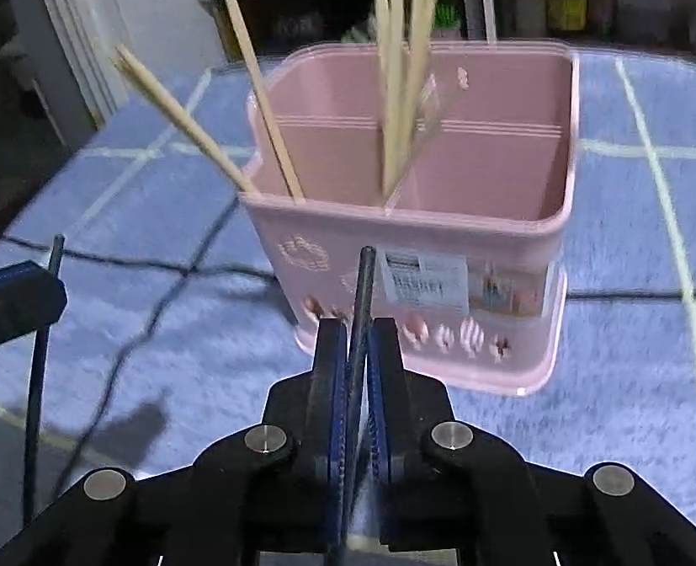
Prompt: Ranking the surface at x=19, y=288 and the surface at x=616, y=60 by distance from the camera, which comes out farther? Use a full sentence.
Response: Comparing how far the surface at x=19, y=288 and the surface at x=616, y=60 are from the camera, the farther is the surface at x=616, y=60.

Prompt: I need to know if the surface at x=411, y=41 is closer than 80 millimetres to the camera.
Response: No

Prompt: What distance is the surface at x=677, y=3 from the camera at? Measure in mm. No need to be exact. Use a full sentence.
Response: The surface at x=677, y=3 appears at a camera distance of 1027 millimetres.

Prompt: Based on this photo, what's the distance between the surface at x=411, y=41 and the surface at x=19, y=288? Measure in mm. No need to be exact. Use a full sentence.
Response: The distance of the surface at x=411, y=41 from the surface at x=19, y=288 is about 168 millimetres.

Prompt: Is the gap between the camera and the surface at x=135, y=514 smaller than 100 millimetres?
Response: Yes

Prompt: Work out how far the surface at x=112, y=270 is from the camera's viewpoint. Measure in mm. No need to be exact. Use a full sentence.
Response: The surface at x=112, y=270 is at a depth of 380 millimetres.

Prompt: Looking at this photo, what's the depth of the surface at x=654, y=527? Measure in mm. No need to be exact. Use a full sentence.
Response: The camera depth at the surface at x=654, y=527 is 59 millimetres.

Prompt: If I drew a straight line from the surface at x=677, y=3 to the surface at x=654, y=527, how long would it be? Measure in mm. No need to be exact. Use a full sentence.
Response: The Euclidean distance from the surface at x=677, y=3 to the surface at x=654, y=527 measures 1487 millimetres.

